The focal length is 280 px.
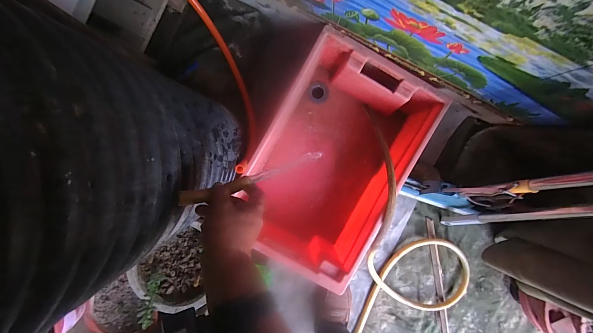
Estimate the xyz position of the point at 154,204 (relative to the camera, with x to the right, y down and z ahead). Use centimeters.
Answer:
(-15.9, 4.2, 31.6)

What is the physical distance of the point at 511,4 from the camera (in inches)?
15.91

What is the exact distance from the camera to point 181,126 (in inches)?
15.41

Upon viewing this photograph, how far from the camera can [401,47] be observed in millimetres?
647

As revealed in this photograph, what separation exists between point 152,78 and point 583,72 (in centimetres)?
66.6

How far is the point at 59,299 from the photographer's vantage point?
0.706 ft

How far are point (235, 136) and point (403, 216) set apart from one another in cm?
59.9

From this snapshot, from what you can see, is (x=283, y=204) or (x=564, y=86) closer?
(x=564, y=86)

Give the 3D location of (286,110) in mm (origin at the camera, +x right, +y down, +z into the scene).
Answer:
(-33, -179, 899)

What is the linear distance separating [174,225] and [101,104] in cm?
22.3

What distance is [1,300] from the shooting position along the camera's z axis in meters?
0.157

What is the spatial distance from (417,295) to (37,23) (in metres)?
1.080

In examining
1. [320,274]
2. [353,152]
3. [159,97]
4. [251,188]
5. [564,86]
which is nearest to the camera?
[159,97]

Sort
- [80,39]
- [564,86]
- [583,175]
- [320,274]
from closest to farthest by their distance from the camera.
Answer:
[80,39], [583,175], [564,86], [320,274]

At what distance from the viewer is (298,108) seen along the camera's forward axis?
2.998 ft

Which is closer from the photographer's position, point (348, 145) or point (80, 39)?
point (80, 39)

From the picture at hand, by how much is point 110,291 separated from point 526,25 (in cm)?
117.1

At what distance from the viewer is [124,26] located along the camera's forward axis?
0.766 meters

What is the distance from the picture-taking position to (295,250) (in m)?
0.915

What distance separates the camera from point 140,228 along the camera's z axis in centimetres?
30.0

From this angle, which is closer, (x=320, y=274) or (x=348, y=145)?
(x=320, y=274)

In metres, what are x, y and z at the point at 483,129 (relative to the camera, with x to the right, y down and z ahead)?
(0.554, -0.111, 0.835)

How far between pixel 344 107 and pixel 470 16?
0.463m
